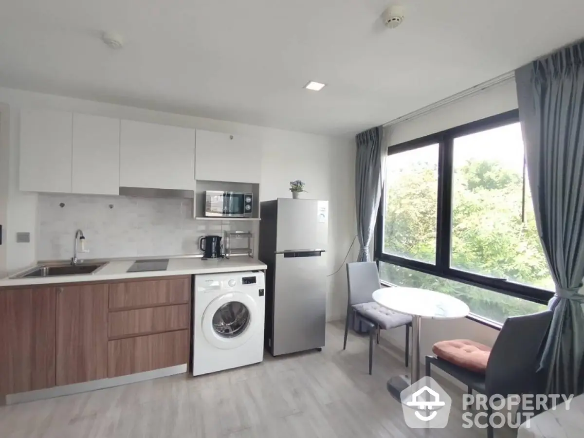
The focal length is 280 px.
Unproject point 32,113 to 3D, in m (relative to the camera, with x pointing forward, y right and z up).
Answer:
(2.20, -2.05, 0.84)

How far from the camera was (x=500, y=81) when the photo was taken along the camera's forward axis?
6.76 feet

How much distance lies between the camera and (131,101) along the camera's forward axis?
8.53 ft

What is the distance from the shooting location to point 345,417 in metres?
1.98

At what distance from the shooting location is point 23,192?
7.91ft

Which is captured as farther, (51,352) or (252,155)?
(252,155)

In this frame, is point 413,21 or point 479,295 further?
point 479,295

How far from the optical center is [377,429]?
187 cm

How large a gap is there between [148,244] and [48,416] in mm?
1449

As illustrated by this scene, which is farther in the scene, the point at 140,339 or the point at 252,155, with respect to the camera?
the point at 252,155

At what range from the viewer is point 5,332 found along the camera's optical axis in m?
1.96

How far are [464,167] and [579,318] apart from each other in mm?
1353

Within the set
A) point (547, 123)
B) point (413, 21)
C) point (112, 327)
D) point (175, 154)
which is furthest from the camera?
point (175, 154)

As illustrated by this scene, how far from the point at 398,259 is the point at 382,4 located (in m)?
2.50

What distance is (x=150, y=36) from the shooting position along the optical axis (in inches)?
63.6

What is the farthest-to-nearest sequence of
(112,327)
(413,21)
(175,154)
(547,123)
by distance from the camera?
(175,154), (112,327), (547,123), (413,21)

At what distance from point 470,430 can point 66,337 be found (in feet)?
9.71

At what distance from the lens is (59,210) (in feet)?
8.33

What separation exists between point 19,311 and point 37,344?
277mm

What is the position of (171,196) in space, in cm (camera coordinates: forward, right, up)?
(263, -115, 21)

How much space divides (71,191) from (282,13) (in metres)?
2.15

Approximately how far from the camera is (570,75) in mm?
1661

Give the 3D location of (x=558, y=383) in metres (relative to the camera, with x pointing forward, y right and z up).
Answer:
(1.65, 1.58, -0.98)
